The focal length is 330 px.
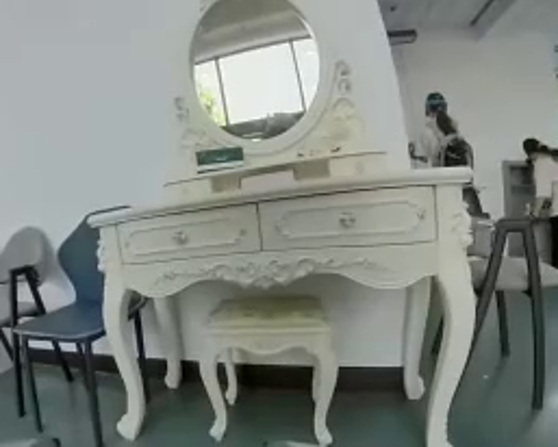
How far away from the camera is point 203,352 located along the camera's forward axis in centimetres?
89.2

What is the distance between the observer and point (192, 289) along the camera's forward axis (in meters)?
1.274

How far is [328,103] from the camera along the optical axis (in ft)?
3.747

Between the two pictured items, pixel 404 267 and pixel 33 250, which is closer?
pixel 404 267

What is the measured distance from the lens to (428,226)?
759 millimetres

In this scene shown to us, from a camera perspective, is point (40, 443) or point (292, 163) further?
point (292, 163)

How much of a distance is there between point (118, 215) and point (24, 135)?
3.262 ft

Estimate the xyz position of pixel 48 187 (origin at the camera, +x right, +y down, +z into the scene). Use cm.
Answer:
(-104.3, -20.6, 127.4)

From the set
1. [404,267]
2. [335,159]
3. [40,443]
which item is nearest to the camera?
[40,443]

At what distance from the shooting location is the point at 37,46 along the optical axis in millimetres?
1223

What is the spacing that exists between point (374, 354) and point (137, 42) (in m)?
1.524

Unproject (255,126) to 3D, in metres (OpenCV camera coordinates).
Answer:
(-0.075, -0.343, 1.180)

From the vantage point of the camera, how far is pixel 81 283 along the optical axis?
3.954 feet

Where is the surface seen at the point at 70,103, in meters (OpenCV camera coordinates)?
(-0.875, -0.578, 1.233)

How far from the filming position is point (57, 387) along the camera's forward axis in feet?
3.780

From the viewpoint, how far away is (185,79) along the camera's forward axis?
1.163 meters

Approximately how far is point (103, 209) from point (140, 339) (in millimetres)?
584

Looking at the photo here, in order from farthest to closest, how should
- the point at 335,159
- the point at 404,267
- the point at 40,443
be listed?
the point at 335,159 → the point at 404,267 → the point at 40,443

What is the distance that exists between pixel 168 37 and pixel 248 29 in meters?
0.310

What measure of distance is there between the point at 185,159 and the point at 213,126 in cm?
15.9

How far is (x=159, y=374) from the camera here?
1.289 m

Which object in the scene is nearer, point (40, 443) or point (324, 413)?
point (40, 443)

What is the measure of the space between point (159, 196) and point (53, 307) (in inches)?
32.32
